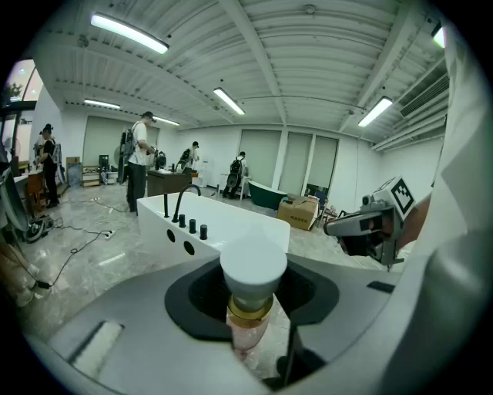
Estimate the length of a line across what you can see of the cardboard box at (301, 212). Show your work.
Physical span: about 78.2 cm
Edge pixels: (279, 208), (316, 215)
Apparent span = sqrt((316 - 279)^2 + (215 - 208)^2) = 38 px
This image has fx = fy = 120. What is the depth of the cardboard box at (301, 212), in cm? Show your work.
Depth = focal length * physical span / apparent span = 120 * 78.2 / 38 = 246.9 cm
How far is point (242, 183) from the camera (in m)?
3.78
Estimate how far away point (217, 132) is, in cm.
443.4
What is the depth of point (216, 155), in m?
4.51
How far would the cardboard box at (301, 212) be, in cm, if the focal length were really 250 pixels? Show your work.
Depth = focal length * physical span / apparent span = 250 * 78.2 / 38 = 514.5 cm
